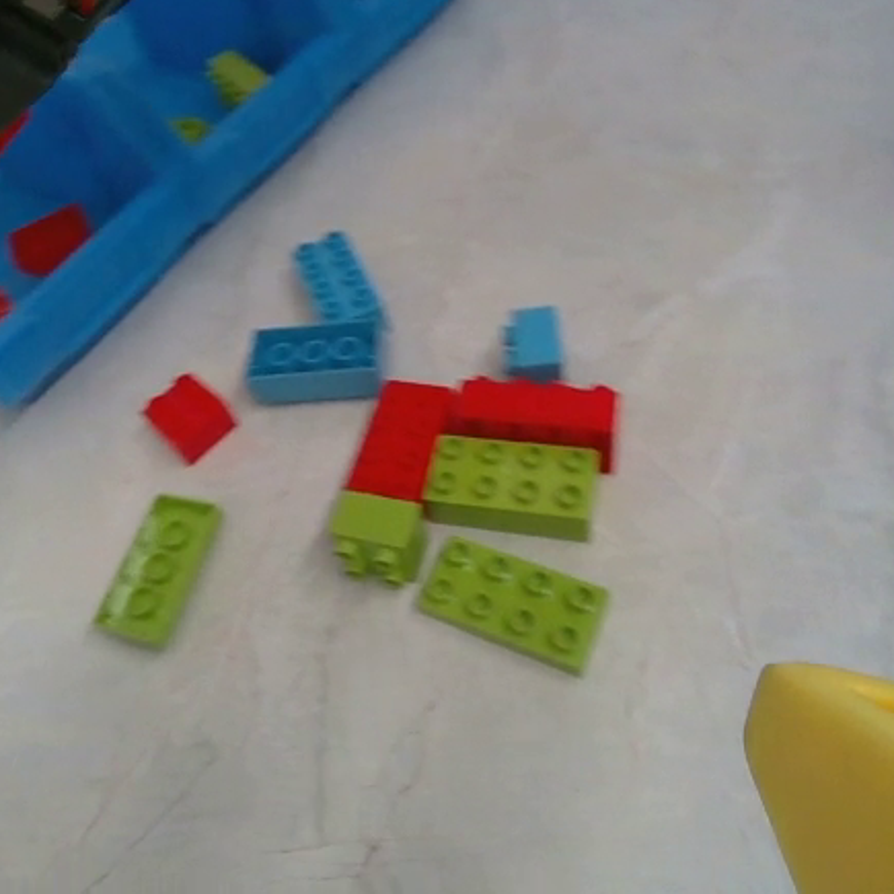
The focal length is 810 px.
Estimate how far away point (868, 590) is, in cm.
27.6
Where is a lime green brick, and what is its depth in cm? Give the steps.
Location: (520, 488)
Endpoints: (430, 477), (595, 496)
Size in the image = √((595 − 430)² + (496 − 477)²) = 166 px
Actual size ≈ 6.3 cm
Depth = focal length × actual size / size in the image = 810 × 6.3 / 166 = 30.7 cm
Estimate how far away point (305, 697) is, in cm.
30.1
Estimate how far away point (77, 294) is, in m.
0.409
